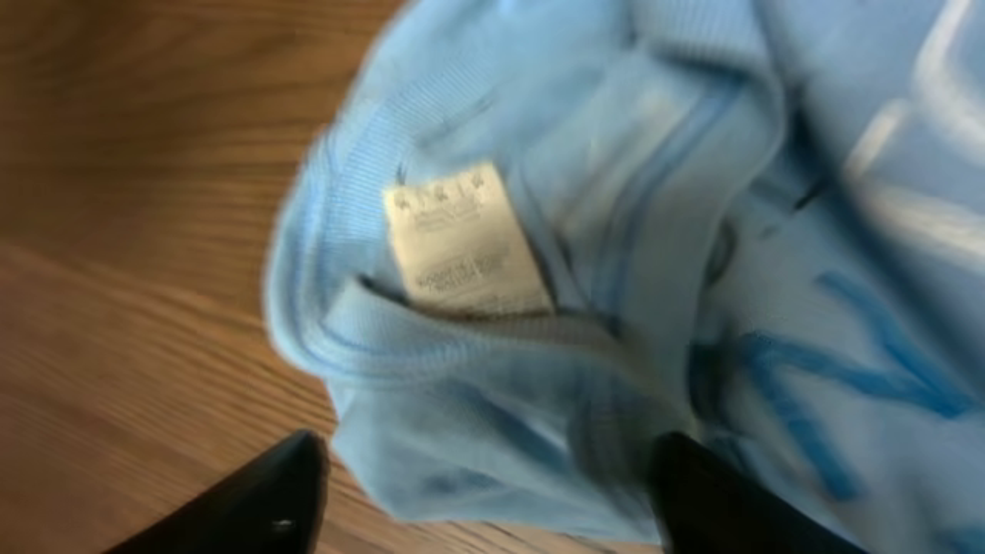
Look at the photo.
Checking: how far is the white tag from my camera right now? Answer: 16.2 centimeters.
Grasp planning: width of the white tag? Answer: About 4.1 centimeters, judging by the image.
